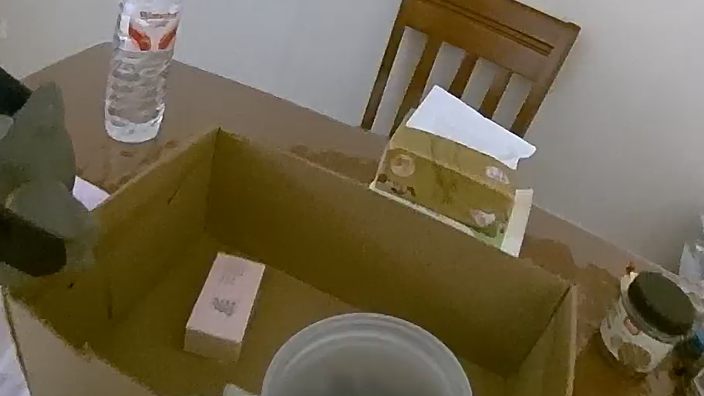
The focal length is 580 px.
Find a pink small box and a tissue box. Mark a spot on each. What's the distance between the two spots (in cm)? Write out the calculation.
Pink small box: pixel (222, 310), depth: about 38.3 cm
Tissue box: pixel (462, 184), depth: about 53.7 cm
Difference across the image: about 22.0 cm
Depth difference = 53.7 - 38.3 = 15.4 cm
Distance = sqrt(difference across the image^2 + depth difference^2) = sqrt(22.0^2 + 15.4^2) = 26.9 cm
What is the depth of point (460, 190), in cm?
54.1
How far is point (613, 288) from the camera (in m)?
0.604
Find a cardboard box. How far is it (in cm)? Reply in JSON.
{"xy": [145, 275], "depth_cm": 39.2}
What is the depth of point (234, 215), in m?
0.446
